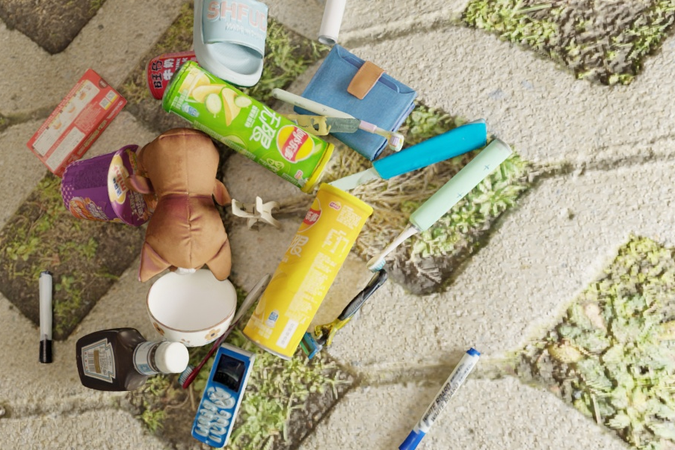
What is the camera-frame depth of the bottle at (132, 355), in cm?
86.2
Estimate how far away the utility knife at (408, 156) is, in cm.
85.7
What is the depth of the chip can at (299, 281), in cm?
84.3
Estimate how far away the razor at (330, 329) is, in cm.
84.3
